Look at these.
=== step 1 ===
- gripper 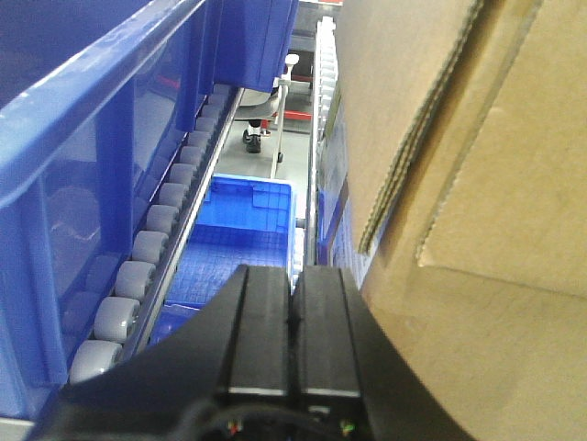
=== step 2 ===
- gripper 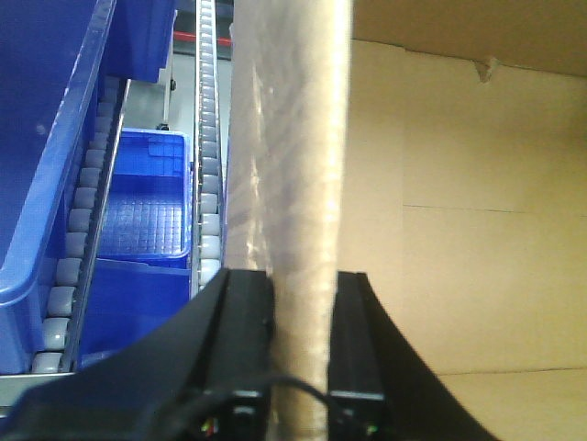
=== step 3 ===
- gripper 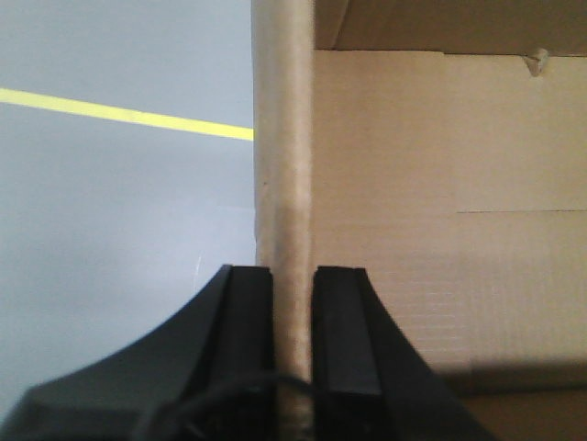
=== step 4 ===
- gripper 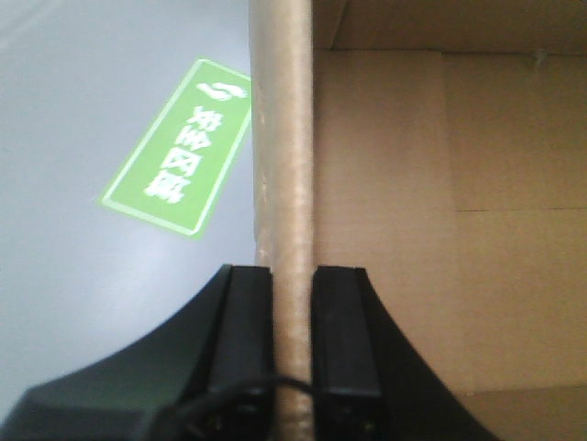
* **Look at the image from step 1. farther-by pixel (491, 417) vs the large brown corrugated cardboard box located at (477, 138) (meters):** 0.07
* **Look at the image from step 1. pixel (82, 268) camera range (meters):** 0.26
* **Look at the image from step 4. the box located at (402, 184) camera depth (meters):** 0.33
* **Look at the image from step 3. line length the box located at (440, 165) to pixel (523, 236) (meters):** 0.08
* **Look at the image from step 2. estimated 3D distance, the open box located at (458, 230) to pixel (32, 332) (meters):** 0.36
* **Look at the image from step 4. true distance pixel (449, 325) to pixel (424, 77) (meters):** 0.19
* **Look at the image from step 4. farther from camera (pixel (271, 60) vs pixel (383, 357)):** pixel (271, 60)
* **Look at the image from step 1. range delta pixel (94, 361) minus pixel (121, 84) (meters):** 0.05
